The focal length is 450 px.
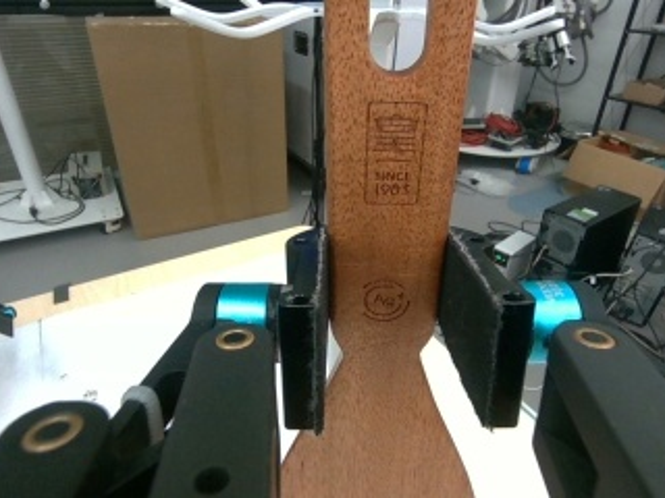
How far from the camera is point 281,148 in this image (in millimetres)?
2162

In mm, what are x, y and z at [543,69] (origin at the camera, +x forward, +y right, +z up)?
(3367, 1592, 1357)

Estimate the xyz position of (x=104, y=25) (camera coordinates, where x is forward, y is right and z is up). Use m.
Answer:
(1.649, -0.832, 0.817)

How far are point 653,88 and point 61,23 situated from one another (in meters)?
3.19

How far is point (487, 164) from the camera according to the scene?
9.770 ft

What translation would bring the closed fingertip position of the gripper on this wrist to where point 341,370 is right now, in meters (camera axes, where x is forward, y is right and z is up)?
(-0.005, -0.008, -0.022)

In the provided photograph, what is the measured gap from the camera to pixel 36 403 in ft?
1.68

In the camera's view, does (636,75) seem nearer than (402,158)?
No

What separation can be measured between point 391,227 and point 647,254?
5.759ft

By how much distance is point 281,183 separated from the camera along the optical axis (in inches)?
88.92

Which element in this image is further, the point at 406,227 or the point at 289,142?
the point at 289,142

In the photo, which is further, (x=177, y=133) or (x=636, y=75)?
(x=636, y=75)

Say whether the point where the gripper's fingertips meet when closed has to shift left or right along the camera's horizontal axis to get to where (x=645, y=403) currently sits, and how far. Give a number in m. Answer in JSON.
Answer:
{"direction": "right", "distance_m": 0.028}

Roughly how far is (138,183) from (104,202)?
328 mm

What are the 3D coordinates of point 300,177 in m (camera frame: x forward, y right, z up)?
(2.692, -0.190, 0.426)

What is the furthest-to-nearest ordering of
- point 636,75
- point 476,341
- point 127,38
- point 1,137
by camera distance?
point 636,75, point 1,137, point 127,38, point 476,341

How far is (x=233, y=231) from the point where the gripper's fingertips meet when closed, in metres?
2.12

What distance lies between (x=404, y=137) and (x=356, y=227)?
0.067 ft

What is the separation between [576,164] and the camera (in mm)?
2522

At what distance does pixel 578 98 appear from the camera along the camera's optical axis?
319.3cm

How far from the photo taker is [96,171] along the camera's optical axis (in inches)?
88.71

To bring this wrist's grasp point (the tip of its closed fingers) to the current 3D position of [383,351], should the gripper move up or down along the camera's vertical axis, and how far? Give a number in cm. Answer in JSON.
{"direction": "down", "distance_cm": 1.8}

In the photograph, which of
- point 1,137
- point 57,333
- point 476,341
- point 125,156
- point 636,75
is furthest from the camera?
point 636,75

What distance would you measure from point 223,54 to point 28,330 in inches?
60.53

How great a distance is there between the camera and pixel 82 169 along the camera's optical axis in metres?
2.25

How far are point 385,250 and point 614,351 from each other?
4.6 cm

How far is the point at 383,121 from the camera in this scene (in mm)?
86
